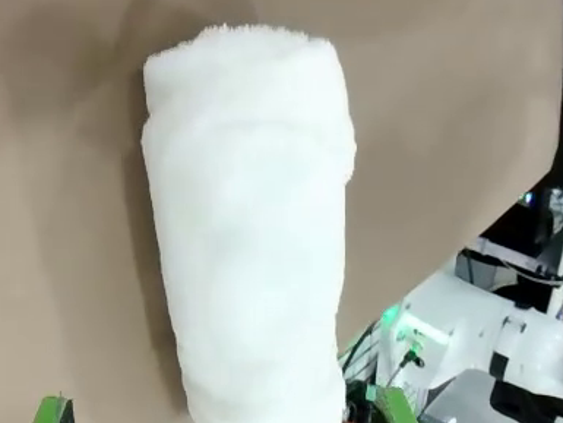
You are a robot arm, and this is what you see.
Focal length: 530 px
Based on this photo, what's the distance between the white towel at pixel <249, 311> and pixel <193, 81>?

9.4 centimeters

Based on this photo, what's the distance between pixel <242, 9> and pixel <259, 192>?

10.4 centimeters

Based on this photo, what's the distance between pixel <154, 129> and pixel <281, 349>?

10.7 centimeters

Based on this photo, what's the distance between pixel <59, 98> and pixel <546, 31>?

63.5 centimeters

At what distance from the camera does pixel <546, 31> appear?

61.1 centimeters

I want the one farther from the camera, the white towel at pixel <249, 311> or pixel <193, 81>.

The white towel at pixel <249, 311>

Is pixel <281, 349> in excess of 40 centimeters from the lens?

Nope

